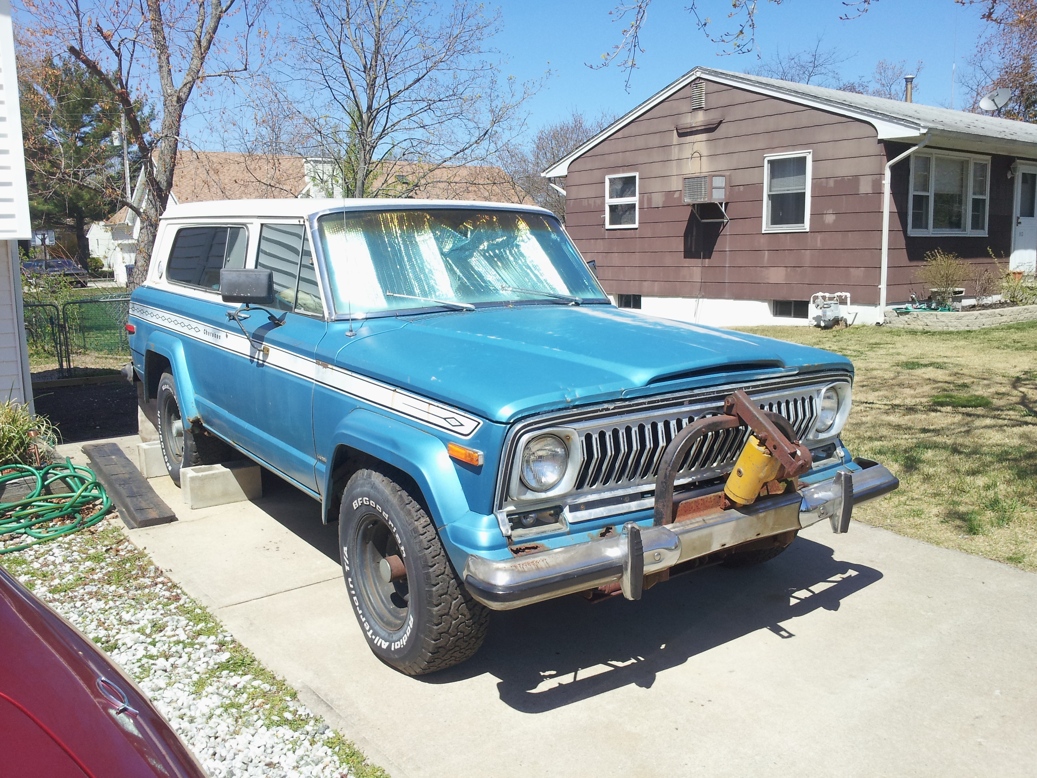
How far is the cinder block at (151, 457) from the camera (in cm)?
674.6
